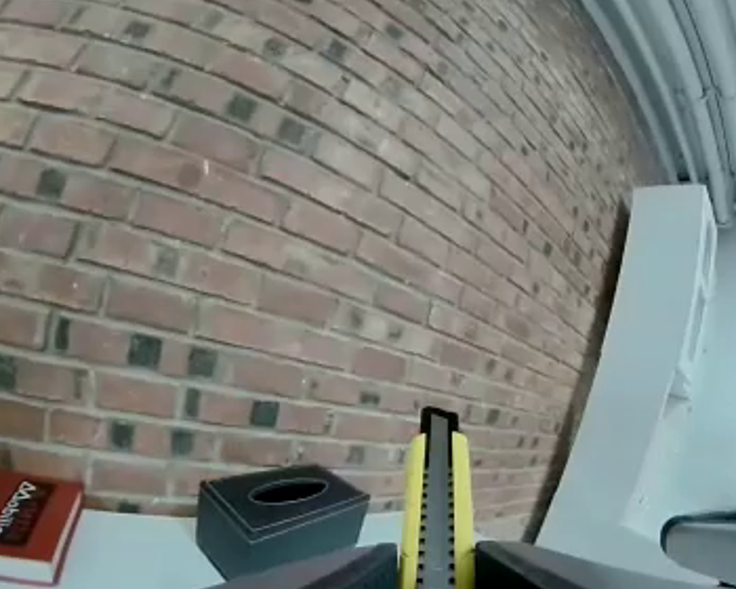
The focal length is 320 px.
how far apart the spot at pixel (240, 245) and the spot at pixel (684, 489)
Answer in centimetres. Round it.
193 cm.
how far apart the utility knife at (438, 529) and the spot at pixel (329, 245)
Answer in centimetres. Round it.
45 cm.
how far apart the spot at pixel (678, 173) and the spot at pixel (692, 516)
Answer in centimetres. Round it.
226 cm.
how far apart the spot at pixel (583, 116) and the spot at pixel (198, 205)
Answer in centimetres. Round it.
109 cm.
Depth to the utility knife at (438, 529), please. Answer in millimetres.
88 mm.
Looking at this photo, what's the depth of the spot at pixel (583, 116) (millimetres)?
871 mm.
